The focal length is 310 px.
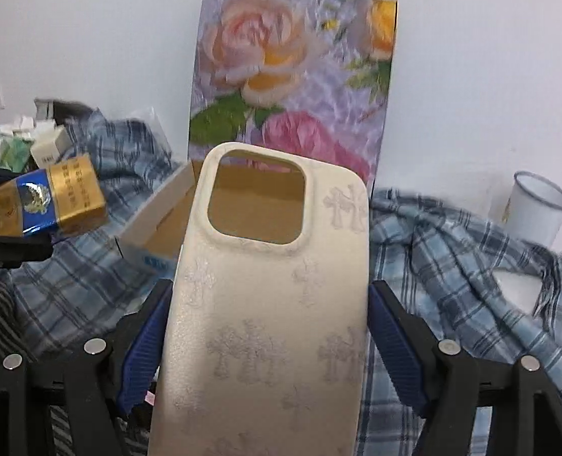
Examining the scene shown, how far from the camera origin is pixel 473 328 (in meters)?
0.246

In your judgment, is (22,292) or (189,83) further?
(189,83)

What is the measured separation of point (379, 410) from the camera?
0.666 feet

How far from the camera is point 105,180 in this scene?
43.9 centimetres

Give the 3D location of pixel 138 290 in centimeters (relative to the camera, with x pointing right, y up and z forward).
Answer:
(-14.5, -6.7, 29.2)

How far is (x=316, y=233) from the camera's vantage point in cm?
11.7

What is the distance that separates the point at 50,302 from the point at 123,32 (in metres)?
0.493

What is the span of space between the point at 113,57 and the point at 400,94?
535 mm

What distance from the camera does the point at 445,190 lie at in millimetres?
464

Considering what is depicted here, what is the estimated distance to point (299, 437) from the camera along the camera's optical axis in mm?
84

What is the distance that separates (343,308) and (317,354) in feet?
0.062

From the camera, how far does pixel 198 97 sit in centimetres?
44.2

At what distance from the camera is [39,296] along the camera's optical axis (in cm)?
26.2

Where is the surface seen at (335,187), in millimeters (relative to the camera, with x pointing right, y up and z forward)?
(23, 17, 128)

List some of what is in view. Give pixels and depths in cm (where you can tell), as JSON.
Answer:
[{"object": "open cardboard box", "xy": [164, 219], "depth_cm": 37.7}, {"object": "blue-and-gold cigarette pack", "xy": [47, 203], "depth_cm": 14.9}, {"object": "plaid cloth", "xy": [462, 265], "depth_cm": 29.6}, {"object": "cream phone case", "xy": [269, 340], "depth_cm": 9.7}, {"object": "white mug", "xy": [537, 209]}]

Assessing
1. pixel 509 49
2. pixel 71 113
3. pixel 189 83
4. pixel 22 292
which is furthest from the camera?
pixel 71 113

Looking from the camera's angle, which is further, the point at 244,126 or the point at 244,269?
the point at 244,126

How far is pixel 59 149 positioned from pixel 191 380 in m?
0.508
